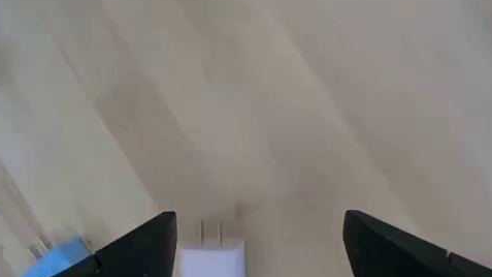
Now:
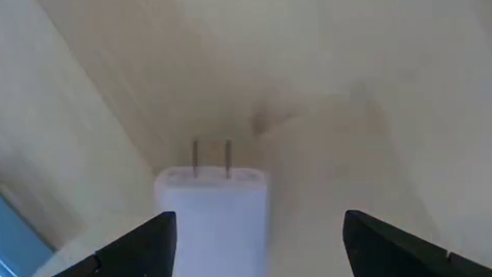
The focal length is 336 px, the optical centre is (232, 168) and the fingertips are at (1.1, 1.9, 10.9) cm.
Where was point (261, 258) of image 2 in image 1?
out of view
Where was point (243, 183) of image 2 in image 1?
[231, 247]
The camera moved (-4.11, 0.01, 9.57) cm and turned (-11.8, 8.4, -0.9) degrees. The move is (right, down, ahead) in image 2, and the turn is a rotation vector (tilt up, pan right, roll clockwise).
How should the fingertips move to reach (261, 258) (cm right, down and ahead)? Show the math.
Match in image 1: out of view, so can't triangulate
Depth ≈ 13.1 cm
Right of the camera = (x - centre x) · depth / focal length = (261 - 232) · 13.1 / 336 = 1.1 cm
Down from the camera = (y - centre y) · depth / focal length = (258 - 168) · 13.1 / 336 = 3.5 cm
Offset = (right, down, depth) - fingertips = (1.1, 3.5, 13.1) - (1.1, 1.9, 10.9) = (0.0, 1.6, 2.2) cm
If I closed now, would that point be between the fingertips? no
